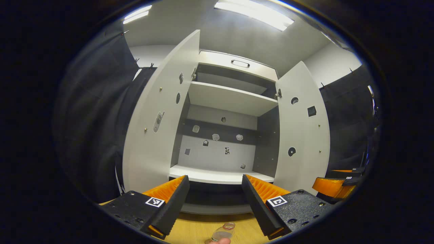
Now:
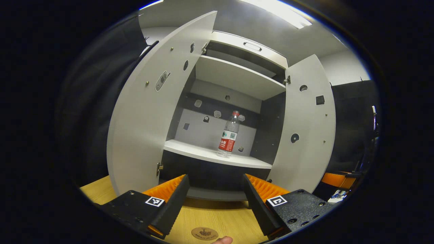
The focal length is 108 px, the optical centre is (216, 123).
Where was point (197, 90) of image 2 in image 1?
[193, 116]
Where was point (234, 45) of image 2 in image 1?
[223, 66]
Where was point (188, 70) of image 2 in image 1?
[180, 102]
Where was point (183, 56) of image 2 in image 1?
[174, 89]
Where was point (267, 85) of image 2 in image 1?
[259, 102]
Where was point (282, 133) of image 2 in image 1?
[279, 147]
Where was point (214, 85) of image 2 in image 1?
[209, 108]
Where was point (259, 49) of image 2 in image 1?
[247, 65]
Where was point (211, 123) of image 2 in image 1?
[211, 146]
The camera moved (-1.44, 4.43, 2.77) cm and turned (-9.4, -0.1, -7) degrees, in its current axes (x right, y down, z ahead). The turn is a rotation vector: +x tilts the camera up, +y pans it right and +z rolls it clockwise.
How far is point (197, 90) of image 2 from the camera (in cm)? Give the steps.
In image 1: (193, 116)
Lens distortion: too large to triangulate
Depth: about 65.6 cm
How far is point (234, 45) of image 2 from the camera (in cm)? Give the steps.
In image 1: (223, 66)
Lens distortion: too large to triangulate
Depth: about 44.2 cm
